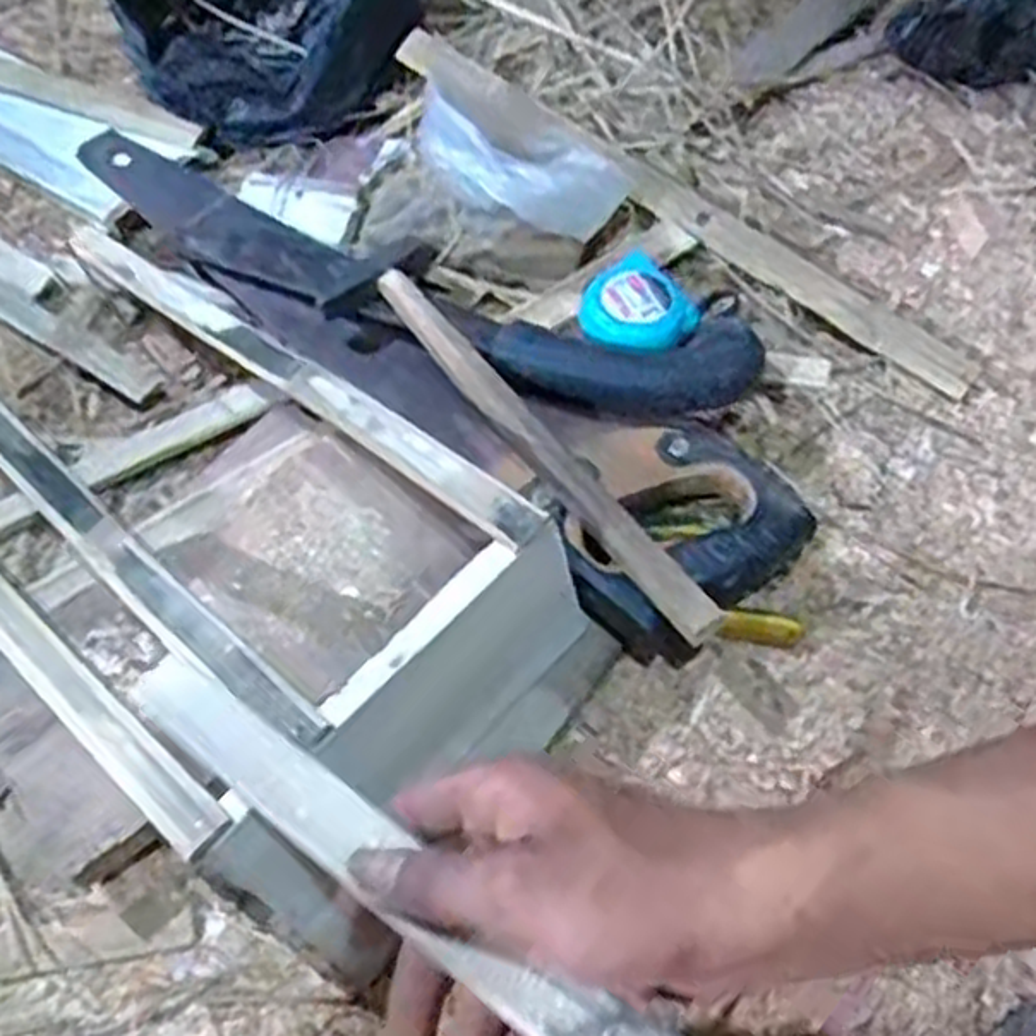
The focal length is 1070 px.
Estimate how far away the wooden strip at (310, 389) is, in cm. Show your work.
Opposite edges: (76, 228), (535, 535)
Real size ~ 28.9 cm
Apparent size = sqrt((535 - 76)**2 + (535 - 228)**2) = 552 px
Distance = focal length * real size / apparent size = 1070 * 28.9 / 552 = 56.0 cm
